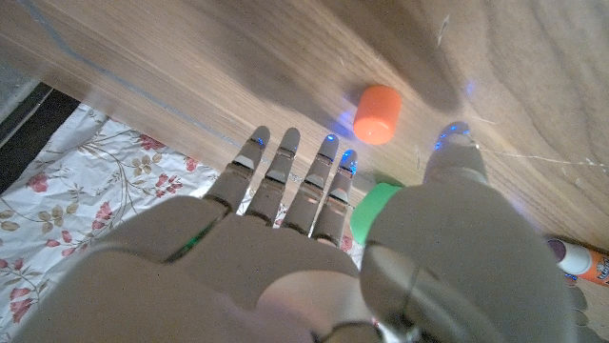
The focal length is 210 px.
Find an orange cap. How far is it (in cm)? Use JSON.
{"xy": [376, 114], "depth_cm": 12.9}
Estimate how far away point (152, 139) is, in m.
0.520
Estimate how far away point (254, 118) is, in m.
0.236
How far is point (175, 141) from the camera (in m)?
0.446
